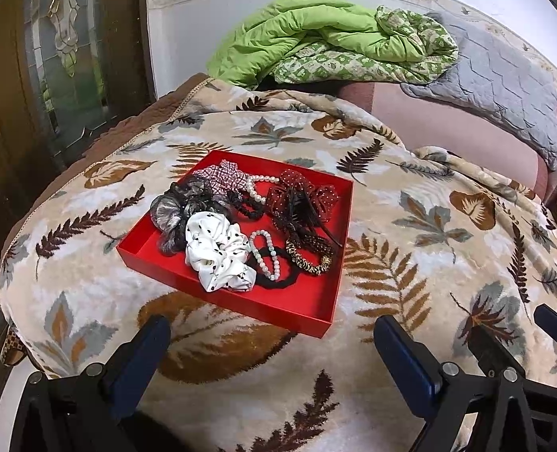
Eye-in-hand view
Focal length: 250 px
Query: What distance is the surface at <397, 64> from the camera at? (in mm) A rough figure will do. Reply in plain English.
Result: The depth of the surface at <397, 64> is 518 millimetres.
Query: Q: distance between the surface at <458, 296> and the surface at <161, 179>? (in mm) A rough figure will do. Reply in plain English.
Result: The surface at <458, 296> and the surface at <161, 179> are 489 millimetres apart.
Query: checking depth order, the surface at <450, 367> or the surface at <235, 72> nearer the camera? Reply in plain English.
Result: Between the surface at <450, 367> and the surface at <235, 72>, the one more in the foreground is the surface at <450, 367>.
